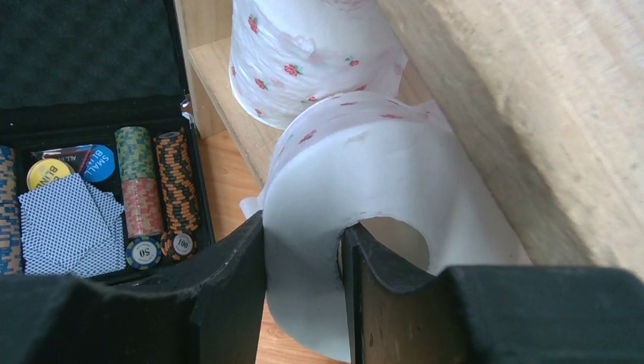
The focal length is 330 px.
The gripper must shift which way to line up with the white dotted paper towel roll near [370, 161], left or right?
Right.

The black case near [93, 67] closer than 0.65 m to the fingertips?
Yes.

